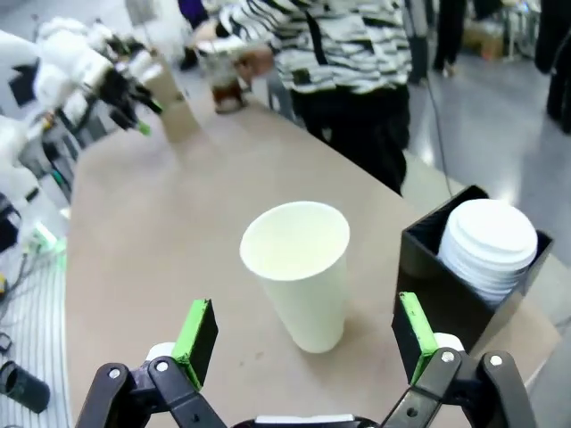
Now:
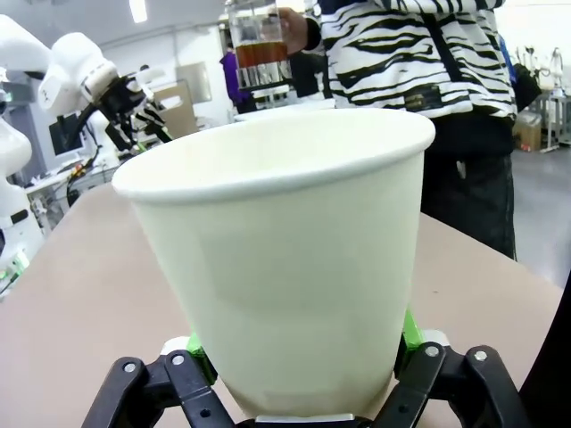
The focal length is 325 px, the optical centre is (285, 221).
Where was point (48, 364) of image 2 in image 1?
[136, 312]
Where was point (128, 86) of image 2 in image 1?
[124, 76]
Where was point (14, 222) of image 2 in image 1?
[29, 201]
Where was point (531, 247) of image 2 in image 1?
[485, 156]
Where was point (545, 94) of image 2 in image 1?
[508, 7]
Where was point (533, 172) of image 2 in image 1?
[493, 82]
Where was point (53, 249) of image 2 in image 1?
[84, 220]
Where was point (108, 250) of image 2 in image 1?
[137, 215]
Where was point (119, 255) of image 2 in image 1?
[150, 219]
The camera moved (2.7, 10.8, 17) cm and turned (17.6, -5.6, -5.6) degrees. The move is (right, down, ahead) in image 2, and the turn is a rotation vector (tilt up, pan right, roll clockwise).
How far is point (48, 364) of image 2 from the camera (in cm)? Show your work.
Match in image 1: (136, 312)
Lens distortion: too large to triangulate
Depth by eye: about 22.8 cm
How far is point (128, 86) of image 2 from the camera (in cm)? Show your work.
Match in image 1: (124, 76)
Lens distortion: too large to triangulate
Depth by eye: about 52.4 cm
